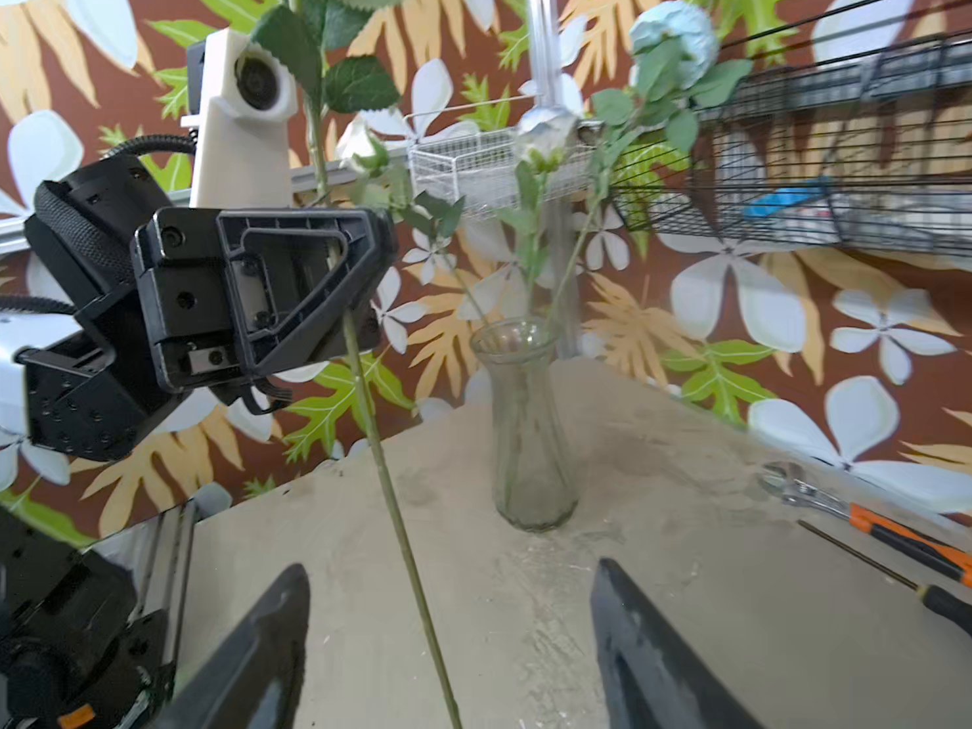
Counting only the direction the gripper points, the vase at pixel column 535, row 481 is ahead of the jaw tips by 30.9cm.
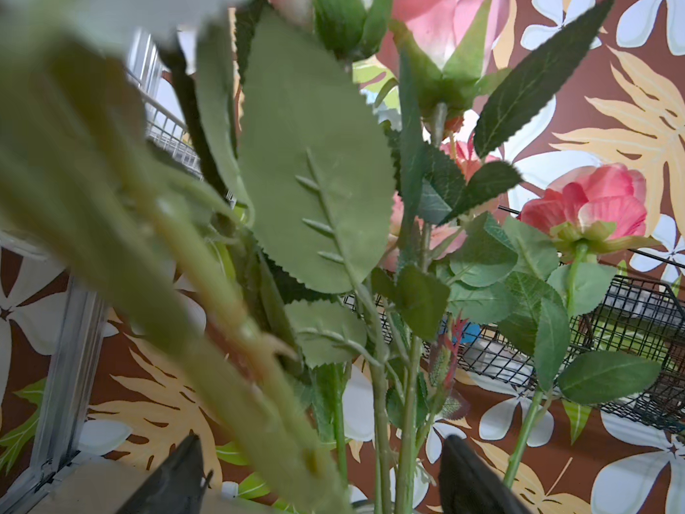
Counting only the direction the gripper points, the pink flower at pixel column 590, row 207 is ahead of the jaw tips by 16.2cm.
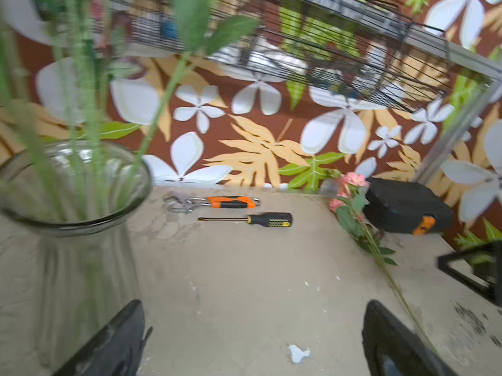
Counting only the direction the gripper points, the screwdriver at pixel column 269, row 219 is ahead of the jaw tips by 35.0cm.
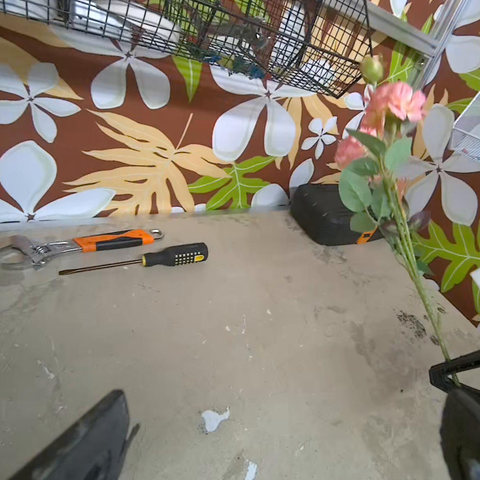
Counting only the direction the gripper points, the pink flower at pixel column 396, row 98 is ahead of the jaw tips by 27.3cm.
